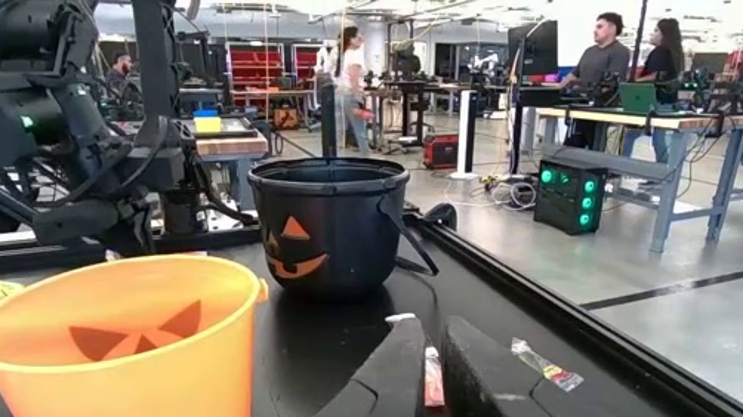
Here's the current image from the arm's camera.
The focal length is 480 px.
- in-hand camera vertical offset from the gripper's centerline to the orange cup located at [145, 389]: 76 millimetres down
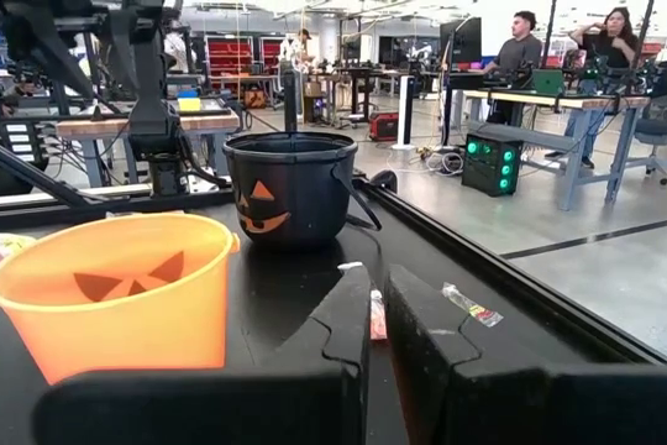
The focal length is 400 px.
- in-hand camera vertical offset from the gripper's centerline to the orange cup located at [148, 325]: 78 millimetres down
